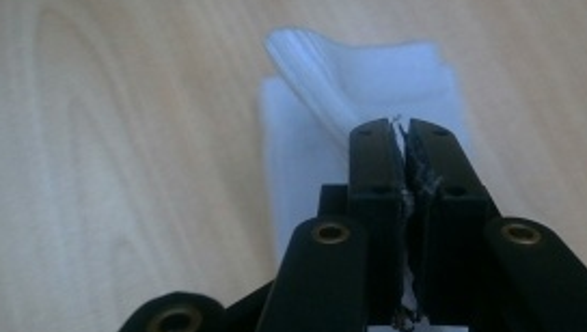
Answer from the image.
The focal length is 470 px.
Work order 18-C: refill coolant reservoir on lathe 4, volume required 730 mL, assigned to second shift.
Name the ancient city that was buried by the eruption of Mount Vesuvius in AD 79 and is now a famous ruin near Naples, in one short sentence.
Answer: The city was Pompeii.
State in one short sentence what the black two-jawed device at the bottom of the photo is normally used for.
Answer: It is normally used to grip and hold objects.
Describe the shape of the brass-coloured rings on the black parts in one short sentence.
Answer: The brass-coloured rings are round.
Could you figure out which of point (437, 255) and point (508, 145) is farther away?
Answer: point (508, 145)
What distance separates point (22, 201) from the camera (cm)?
Answer: 15
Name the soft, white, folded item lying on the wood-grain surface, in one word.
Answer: Cloth
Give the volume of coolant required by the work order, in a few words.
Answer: 730 mL
